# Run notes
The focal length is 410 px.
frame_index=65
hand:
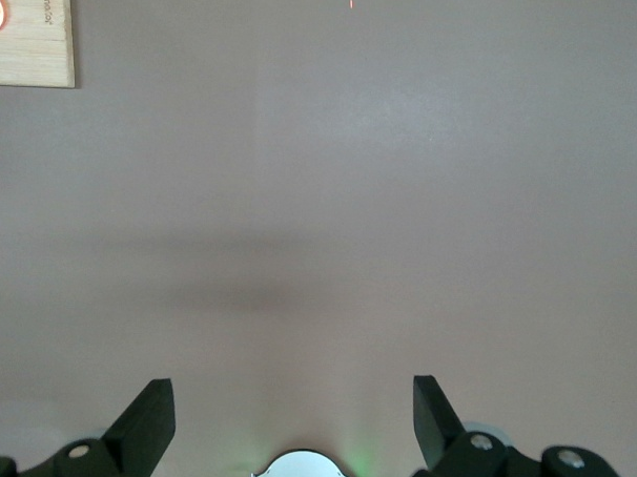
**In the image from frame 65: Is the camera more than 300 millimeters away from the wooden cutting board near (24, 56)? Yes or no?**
yes

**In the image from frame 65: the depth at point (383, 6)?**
Measured from the camera, point (383, 6) is 588 millimeters away.

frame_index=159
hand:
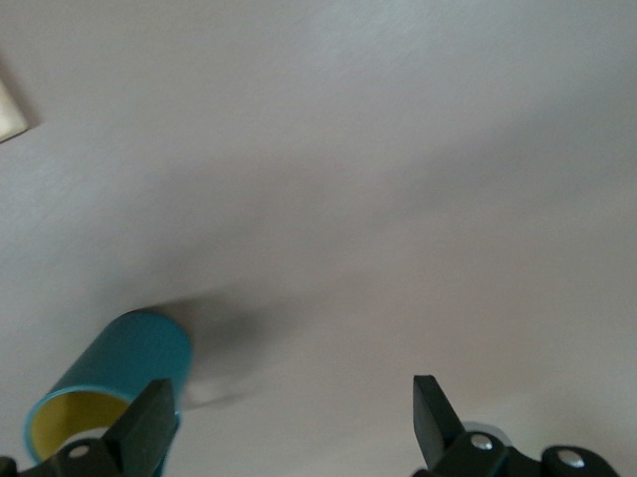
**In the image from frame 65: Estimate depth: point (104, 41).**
The image puts point (104, 41) at a depth of 605 millimeters.

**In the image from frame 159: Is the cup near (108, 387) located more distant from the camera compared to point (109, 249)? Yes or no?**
no

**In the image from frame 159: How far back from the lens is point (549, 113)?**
Along the camera's viewing axis, point (549, 113) is 292 millimeters out.

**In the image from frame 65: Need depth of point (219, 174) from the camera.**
Point (219, 174) has a depth from the camera of 639 millimeters.

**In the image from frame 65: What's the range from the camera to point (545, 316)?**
The camera is separated from point (545, 316) by 673 millimeters.

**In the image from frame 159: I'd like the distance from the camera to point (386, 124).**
The image puts point (386, 124) at a depth of 289 millimeters.

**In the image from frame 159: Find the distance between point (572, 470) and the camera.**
The camera sees point (572, 470) at a depth of 90 millimeters.

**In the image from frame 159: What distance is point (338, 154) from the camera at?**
Measured from the camera, point (338, 154) is 294 millimeters away.

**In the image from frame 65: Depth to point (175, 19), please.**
Point (175, 19) has a depth from the camera of 597 millimeters.

